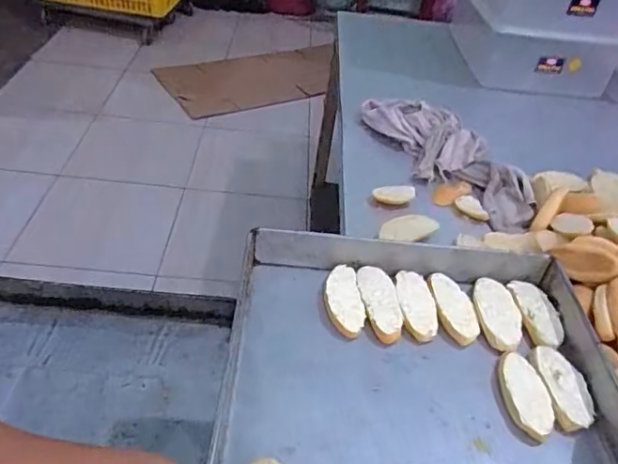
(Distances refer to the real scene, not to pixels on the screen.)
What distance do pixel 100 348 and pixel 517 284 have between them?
25.52 inches

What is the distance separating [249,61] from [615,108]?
5.400 ft

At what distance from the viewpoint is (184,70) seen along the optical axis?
2.291 meters

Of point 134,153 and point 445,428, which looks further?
point 134,153

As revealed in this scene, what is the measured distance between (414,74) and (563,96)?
30.5 cm

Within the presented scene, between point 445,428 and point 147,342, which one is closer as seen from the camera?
point 445,428

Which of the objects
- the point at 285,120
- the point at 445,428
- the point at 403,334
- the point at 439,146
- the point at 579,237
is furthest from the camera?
the point at 285,120

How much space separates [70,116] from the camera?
1953 mm

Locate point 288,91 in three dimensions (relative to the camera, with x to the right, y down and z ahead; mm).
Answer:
(-88, -610, 2336)

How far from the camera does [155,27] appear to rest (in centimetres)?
260.0

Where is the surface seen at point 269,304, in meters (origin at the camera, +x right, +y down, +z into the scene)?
(-0.044, 0.080, 0.588)

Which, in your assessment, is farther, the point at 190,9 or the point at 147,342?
the point at 190,9

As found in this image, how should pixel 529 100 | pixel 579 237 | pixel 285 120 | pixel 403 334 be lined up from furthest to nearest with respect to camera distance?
pixel 285 120, pixel 529 100, pixel 579 237, pixel 403 334

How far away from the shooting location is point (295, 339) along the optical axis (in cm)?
55.3

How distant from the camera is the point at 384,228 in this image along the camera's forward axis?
26.62 inches

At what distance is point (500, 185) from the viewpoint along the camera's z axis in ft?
2.537

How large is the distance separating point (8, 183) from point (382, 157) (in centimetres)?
135.0

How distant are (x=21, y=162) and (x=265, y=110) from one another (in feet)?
2.823

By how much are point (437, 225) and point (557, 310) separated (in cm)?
17.8

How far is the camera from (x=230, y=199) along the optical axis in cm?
173.3

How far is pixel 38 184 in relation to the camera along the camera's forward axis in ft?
5.627

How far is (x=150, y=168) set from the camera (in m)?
1.795

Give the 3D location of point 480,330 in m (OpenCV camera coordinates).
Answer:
(0.185, 0.106, 0.581)
